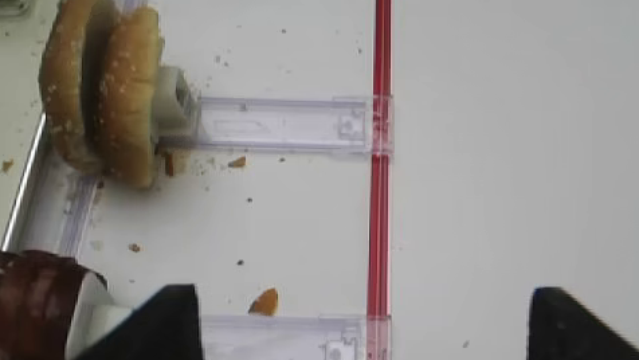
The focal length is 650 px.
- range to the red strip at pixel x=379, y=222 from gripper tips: 24.0 centimetres
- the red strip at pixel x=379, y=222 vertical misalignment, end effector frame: down: 9.2 centimetres
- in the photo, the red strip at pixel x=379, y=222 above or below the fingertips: above
